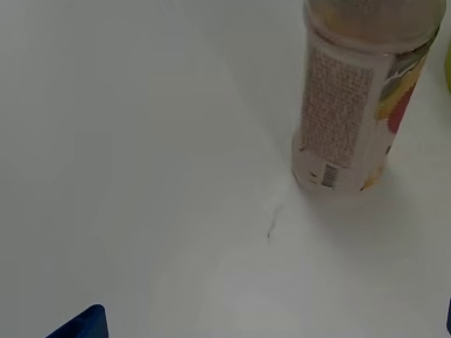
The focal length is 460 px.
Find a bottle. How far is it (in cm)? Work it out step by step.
Position in the image: (371, 30)
Opposite edges: (304, 9), (442, 20)
Size in the image = sqrt((442 - 304)**2 + (20 - 9)**2) = 138 px
Physical size ~ 6.3 cm
Depth = focal length * physical size / size in the image = 460 * 6.3 / 138 = 21.0 cm
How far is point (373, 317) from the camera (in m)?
0.282
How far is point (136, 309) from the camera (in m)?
0.273
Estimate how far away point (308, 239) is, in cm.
30.7
